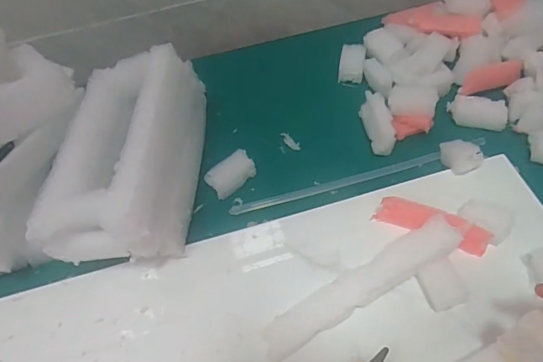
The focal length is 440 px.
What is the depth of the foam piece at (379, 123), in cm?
45.6
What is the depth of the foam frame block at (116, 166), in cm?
40.0
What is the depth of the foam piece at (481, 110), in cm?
46.9
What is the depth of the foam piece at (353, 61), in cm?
52.3
